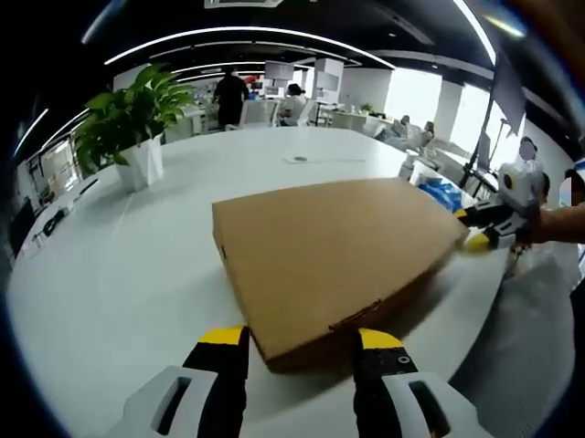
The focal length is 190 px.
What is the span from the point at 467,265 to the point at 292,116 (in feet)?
8.93

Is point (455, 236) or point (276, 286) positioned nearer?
point (276, 286)

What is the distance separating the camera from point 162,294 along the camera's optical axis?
19.0 cm

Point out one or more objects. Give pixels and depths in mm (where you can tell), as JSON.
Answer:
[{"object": "closed shoe box", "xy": [334, 255], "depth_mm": 138}, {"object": "white worktop", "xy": [119, 274]}]

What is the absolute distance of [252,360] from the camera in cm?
15.6

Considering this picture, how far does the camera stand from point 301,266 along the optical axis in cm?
12.8

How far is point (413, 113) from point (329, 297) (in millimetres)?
5154

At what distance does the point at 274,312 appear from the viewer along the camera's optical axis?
10.2 cm

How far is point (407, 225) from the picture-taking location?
0.591ft

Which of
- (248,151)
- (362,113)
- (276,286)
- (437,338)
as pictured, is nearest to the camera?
(276,286)

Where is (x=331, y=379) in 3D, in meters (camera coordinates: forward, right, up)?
(0.150, 0.028, -0.134)

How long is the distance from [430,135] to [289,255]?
138.35 inches

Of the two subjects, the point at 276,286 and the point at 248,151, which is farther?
the point at 248,151

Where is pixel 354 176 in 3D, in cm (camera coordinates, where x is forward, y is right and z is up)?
(49.7, 14.1, 17.3)

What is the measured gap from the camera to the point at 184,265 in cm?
22.8

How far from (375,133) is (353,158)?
358.2 centimetres

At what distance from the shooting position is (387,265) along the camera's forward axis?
137 mm

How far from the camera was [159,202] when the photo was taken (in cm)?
33.4
